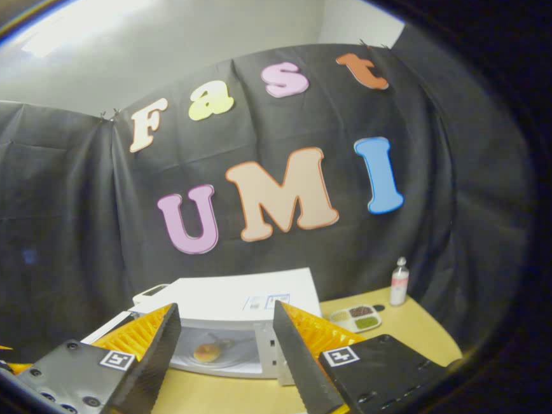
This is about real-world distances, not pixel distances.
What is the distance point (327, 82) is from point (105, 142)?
1.193 metres

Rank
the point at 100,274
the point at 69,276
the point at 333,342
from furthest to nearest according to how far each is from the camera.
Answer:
1. the point at 100,274
2. the point at 69,276
3. the point at 333,342

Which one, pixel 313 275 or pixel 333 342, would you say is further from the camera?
pixel 313 275

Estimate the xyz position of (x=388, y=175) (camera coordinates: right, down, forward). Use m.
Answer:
(0.466, -0.145, 0.726)

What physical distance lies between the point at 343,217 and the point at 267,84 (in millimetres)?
682

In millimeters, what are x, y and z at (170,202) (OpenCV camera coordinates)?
(-406, -24, 717)

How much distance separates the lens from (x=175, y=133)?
743mm

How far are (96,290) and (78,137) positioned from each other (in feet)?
3.299

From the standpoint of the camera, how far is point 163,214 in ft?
2.373

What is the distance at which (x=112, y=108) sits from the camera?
867 millimetres

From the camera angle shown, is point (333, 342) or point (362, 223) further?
point (362, 223)

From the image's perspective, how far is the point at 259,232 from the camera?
74.0 cm

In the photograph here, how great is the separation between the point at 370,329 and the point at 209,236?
70.1cm

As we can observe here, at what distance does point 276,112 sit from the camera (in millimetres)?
734

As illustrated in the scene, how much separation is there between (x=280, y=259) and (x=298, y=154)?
45.0 cm

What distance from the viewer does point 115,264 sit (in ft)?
2.379

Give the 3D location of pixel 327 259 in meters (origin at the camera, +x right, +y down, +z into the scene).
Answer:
(0.209, 0.227, 0.760)

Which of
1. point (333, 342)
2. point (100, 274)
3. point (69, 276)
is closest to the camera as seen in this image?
point (333, 342)

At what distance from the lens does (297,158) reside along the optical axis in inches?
29.13

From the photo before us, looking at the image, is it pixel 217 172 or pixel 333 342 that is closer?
pixel 333 342

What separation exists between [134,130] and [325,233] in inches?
40.52

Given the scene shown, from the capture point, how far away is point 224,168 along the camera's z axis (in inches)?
28.47

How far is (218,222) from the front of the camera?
729 mm
